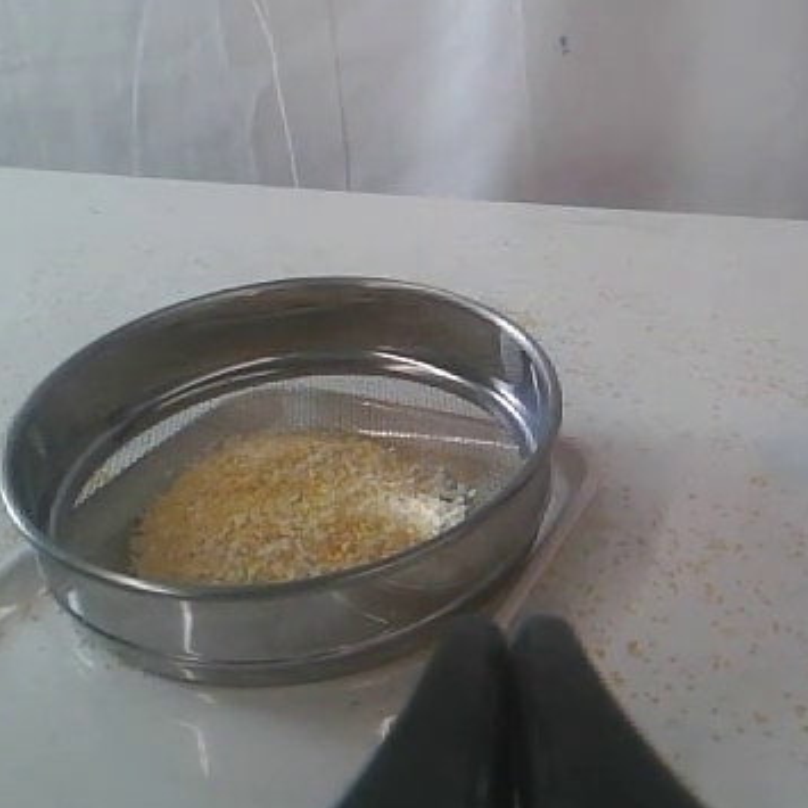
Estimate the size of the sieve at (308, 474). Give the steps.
Actual size ≈ 18.5 cm
Edge pixels: (31, 544), (560, 411)
Size in pixels = sqrt((560 - 31)^2 + (544 - 411)^2) = 545 px
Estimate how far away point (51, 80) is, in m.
0.917
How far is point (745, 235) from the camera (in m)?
0.690
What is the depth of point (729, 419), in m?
0.504
